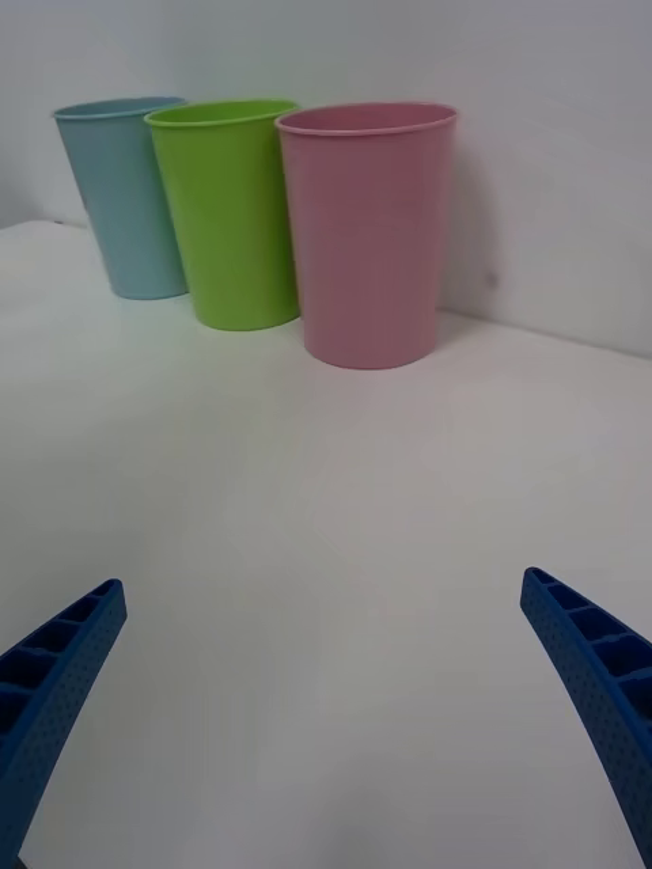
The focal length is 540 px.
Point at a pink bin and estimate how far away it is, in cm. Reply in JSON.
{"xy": [367, 230], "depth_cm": 46.1}
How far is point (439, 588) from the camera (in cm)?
34.0
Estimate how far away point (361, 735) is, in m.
0.273
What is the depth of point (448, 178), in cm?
46.7
